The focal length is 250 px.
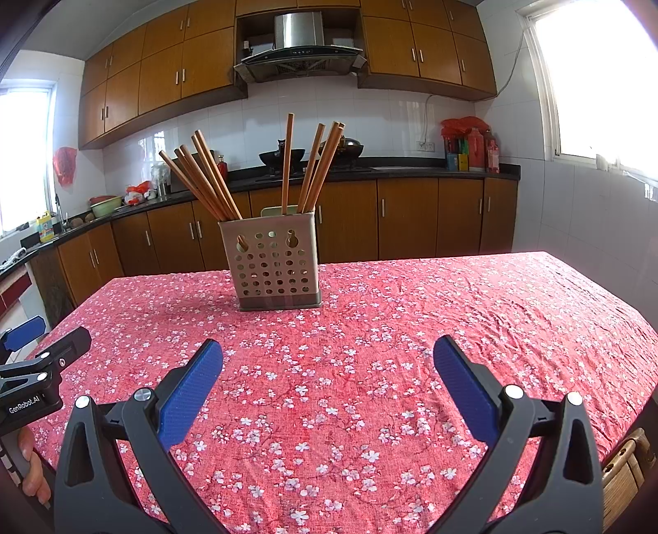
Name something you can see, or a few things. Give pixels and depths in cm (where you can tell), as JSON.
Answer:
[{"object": "holder", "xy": [274, 267], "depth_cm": 34.5}, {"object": "chopsticks", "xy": [206, 177]}]

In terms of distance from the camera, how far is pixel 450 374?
89mm

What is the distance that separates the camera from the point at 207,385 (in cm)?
8.8

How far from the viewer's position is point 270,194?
138.7 cm

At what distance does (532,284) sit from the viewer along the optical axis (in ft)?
1.236

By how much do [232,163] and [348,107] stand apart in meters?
1.012

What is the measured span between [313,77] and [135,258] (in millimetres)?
1911

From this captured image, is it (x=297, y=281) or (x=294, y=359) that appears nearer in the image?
(x=294, y=359)

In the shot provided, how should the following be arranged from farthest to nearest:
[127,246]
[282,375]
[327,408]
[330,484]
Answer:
1. [127,246]
2. [282,375]
3. [327,408]
4. [330,484]

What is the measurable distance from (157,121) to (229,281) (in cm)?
205.4

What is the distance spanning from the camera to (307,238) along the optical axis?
32.9cm

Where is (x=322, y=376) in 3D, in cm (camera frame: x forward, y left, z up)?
(24.6, 0.6, -11.3)

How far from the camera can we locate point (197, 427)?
0.177 m

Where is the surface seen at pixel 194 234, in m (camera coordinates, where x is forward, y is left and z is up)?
(1.424, 0.837, 0.205)

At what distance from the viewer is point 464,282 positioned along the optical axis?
16.20 inches

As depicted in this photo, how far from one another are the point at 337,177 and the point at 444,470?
1.417 meters

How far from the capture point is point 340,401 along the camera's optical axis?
0.699 feet

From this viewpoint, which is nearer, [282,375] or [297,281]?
[282,375]
